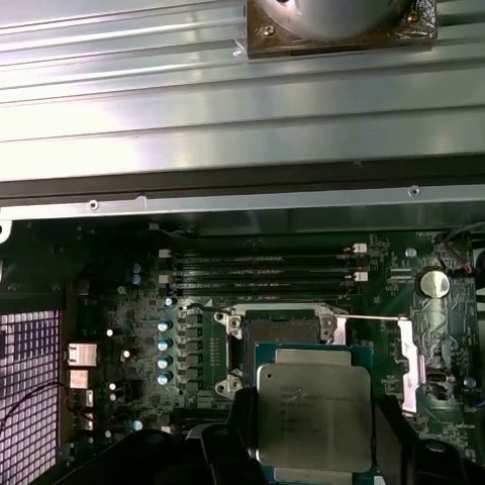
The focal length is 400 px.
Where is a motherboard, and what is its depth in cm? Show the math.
Pixel: (178, 312)
Edge pixels: (67, 346), (478, 343)
Apparent size = √((478 - 67)² + (346 - 343)²) = 411 px
True size ≈ 30.3 cm
Depth = focal length · true size / apparent size = 400 · 30.3 / 411 = 29.5 cm
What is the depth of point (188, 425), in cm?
31.1
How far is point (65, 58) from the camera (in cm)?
38.6
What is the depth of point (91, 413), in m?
0.315
